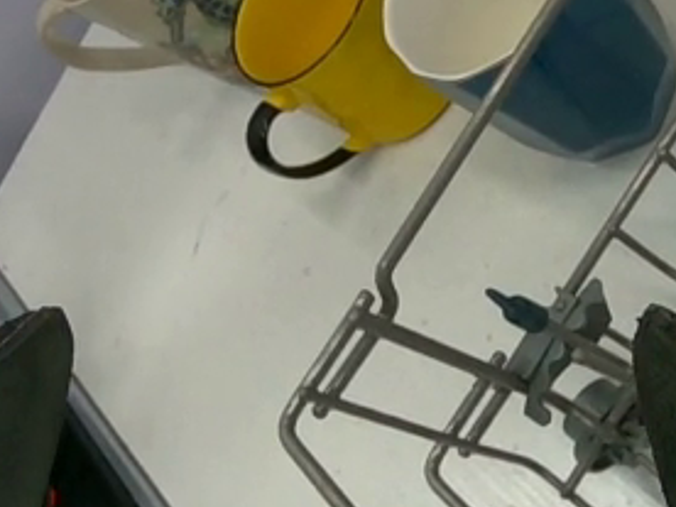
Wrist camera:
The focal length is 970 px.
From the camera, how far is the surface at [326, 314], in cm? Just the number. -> 49.5
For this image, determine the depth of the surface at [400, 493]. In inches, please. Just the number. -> 17.1
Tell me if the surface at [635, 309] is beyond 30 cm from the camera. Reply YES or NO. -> YES
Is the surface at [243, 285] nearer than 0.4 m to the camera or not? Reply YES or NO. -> NO
